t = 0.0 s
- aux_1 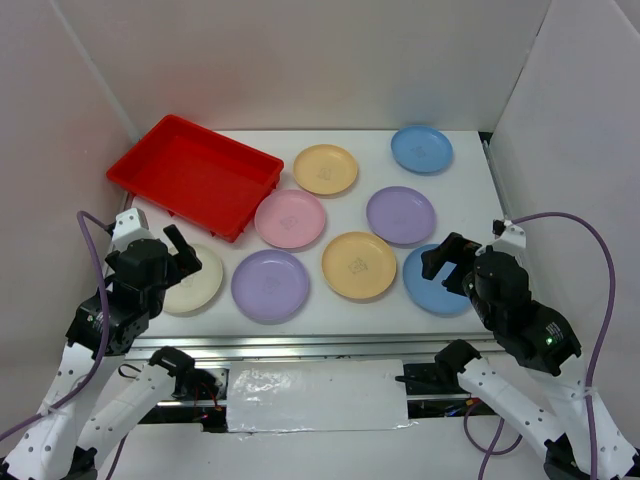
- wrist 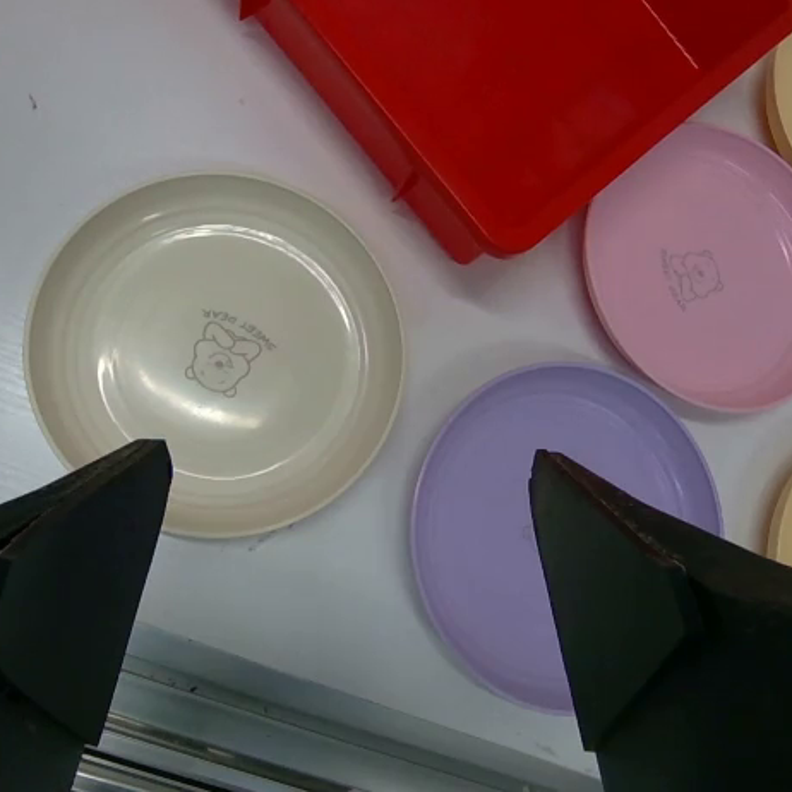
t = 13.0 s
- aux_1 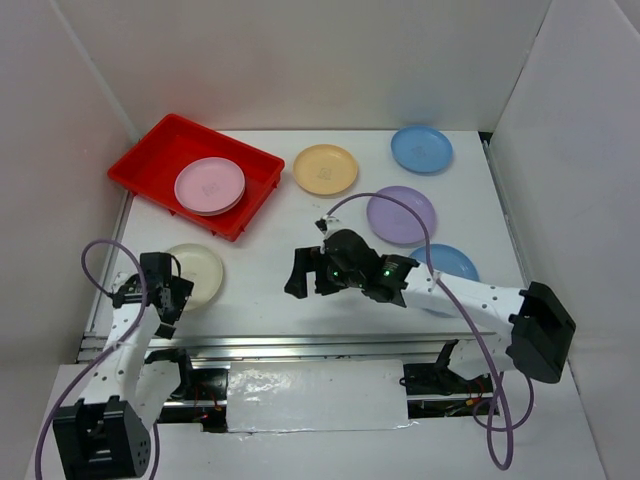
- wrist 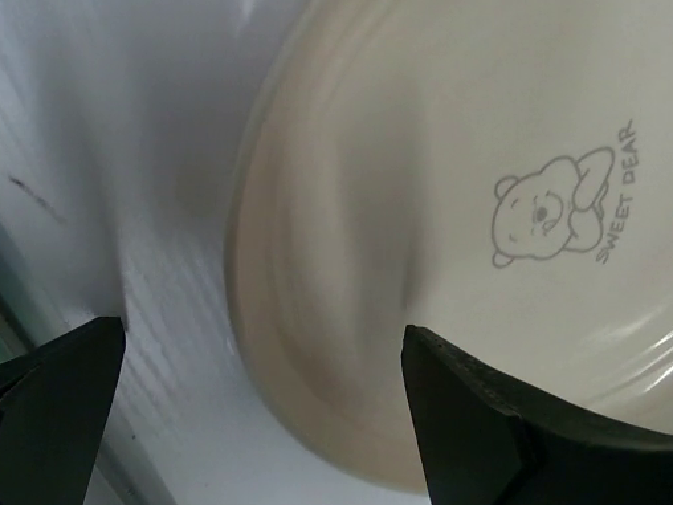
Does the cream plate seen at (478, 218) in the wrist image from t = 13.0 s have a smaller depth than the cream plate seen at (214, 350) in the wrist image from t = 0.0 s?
Yes
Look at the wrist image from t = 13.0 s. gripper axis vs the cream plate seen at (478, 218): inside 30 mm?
No
